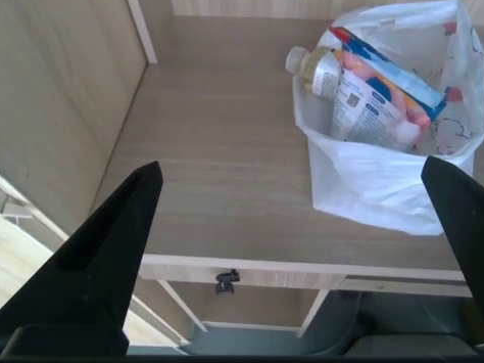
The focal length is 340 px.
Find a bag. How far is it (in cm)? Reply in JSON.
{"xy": [367, 183], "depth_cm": 32.9}
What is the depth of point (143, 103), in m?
0.49
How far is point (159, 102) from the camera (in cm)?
49.4
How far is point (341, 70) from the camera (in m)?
0.39
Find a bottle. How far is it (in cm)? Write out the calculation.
Pixel: (315, 65)
Edge pixels: (307, 90), (318, 47)
Size in pixels = √((318 − 307)² + (90 − 47)²) = 44 px
Real size ≈ 5.9 cm
Depth = focal length × real size ÷ size in pixels = 340 × 5.9 ÷ 44 = 45.6 cm
